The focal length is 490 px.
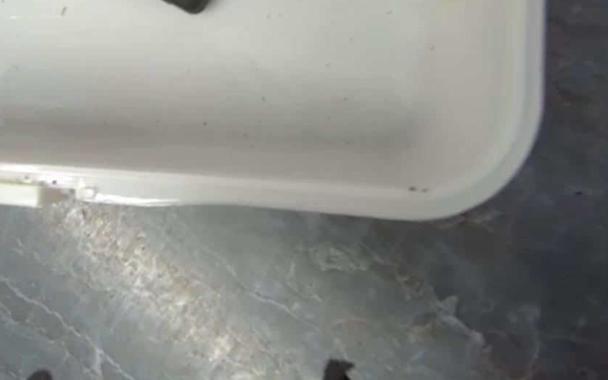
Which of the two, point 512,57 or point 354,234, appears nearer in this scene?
point 512,57

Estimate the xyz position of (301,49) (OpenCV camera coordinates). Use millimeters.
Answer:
(-2, -49, 185)

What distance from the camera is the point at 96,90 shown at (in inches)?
7.35

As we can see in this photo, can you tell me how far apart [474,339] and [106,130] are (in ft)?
0.50

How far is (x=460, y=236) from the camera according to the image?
0.20 metres

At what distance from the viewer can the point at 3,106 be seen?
0.19m

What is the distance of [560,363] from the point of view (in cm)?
20.1

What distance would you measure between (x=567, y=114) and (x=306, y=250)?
98mm

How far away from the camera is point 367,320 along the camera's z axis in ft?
0.65

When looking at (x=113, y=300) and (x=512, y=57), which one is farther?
(x=113, y=300)

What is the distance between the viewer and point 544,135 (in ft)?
0.63

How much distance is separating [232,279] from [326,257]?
1.44 inches

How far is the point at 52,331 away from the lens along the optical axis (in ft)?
0.65

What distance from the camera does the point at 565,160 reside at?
19.4 centimetres

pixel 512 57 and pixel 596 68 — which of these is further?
pixel 596 68

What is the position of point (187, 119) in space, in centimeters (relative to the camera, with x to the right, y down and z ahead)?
(-4.6, -2.6, 18.9)

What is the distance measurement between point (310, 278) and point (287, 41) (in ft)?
0.28

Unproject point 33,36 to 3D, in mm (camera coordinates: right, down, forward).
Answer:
(-114, -60, 183)

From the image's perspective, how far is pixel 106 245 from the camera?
195 millimetres

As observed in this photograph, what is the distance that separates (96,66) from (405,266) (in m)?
0.14

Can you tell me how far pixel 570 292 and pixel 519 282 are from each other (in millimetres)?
15
